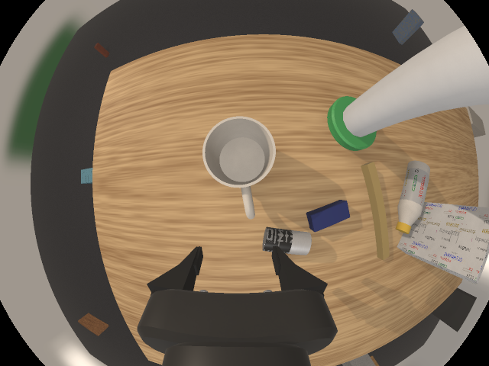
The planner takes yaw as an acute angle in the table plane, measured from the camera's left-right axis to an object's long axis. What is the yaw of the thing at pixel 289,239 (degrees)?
9
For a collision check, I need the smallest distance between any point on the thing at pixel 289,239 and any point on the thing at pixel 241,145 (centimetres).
2.7
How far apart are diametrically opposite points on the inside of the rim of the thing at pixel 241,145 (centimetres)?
7.1
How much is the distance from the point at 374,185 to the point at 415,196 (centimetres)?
9.1
